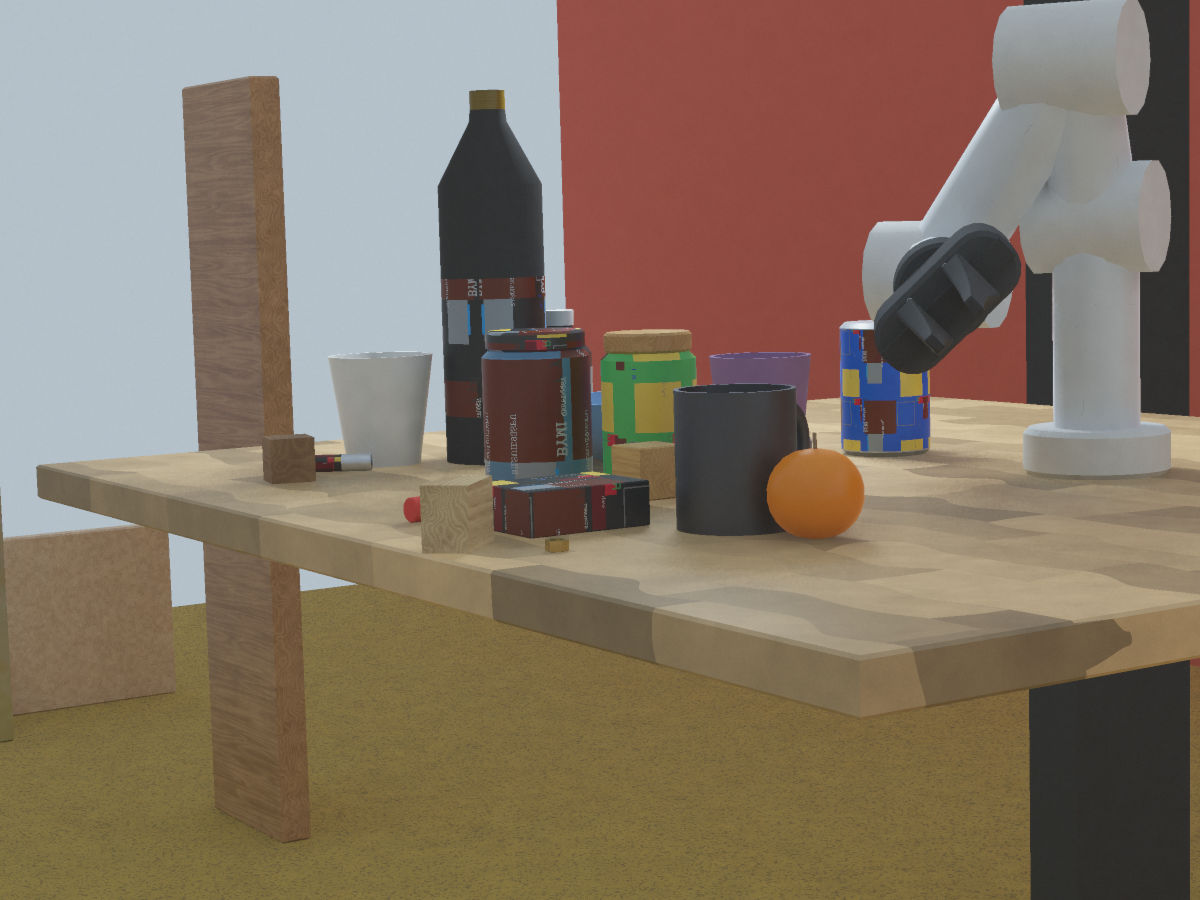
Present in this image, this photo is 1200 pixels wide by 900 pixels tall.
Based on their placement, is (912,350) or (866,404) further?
(866,404)

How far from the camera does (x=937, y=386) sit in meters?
5.714

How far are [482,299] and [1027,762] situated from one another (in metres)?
2.679

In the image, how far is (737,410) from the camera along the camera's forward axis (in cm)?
138.6

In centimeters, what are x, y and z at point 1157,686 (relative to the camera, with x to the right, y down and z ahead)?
(77.4, 32.8, 307.8)

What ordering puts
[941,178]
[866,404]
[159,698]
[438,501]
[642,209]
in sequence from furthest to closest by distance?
1. [642,209]
2. [941,178]
3. [159,698]
4. [866,404]
5. [438,501]

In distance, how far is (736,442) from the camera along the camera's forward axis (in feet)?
4.554

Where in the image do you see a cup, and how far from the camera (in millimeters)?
(382, 404), 1841 millimeters

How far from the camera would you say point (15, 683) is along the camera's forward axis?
4.902 m

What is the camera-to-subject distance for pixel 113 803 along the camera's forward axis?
4.128 m

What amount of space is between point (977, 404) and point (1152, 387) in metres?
0.815

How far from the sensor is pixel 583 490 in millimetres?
1424

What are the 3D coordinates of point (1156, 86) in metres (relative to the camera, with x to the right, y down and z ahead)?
(0.752, -0.491, 2.994)

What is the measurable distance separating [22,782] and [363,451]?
270.0 cm

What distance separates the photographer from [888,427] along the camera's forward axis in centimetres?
181.8

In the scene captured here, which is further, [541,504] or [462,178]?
[462,178]

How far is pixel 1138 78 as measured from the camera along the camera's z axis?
1.592 meters

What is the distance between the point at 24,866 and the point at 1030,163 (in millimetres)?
2638
